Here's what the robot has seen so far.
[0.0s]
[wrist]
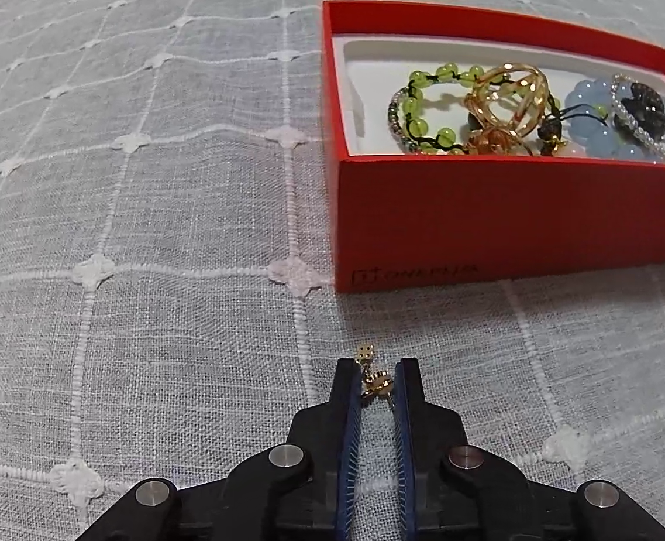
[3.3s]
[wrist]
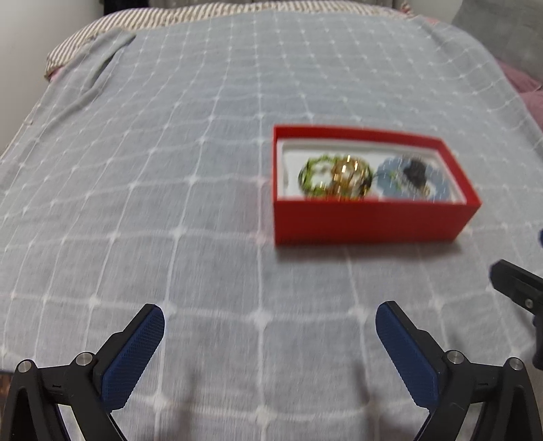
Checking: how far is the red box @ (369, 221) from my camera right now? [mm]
170 millimeters
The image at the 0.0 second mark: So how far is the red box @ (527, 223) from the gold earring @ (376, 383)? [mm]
61 millimeters
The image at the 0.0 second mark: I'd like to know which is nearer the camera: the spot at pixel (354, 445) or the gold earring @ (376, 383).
the spot at pixel (354, 445)
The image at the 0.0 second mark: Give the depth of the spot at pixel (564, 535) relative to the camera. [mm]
59 millimeters
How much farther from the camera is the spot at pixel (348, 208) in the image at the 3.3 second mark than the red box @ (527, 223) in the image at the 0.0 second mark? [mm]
51 millimeters
